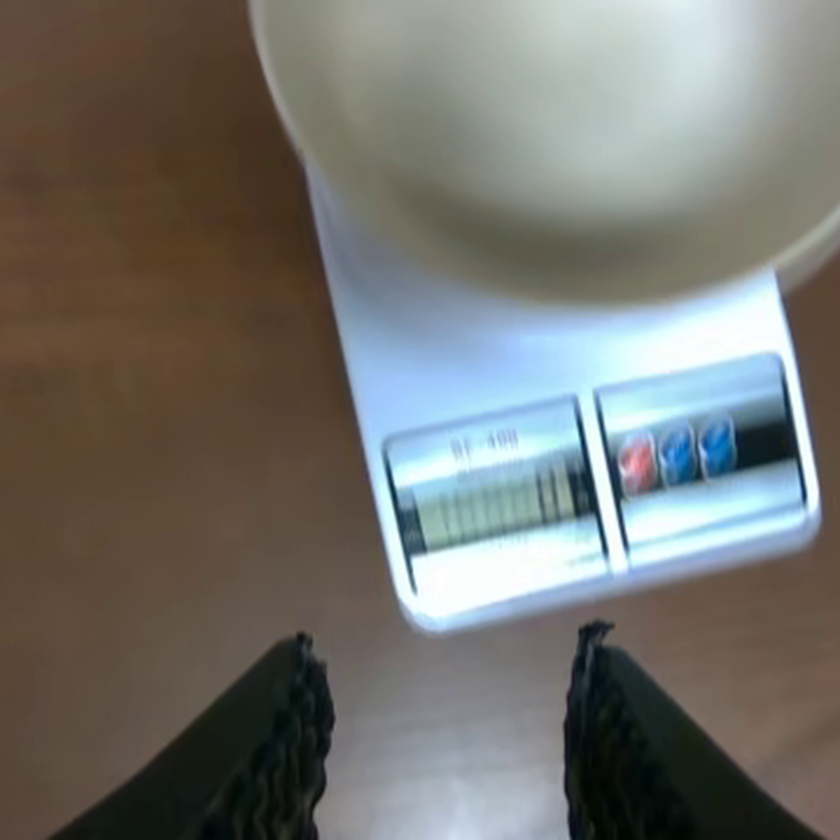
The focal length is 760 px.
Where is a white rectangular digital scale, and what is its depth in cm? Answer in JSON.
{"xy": [589, 446], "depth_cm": 25.6}
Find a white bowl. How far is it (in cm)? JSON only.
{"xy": [603, 152], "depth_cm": 24.5}
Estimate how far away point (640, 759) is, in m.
0.066
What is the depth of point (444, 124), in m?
0.234
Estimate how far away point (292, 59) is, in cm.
19.7
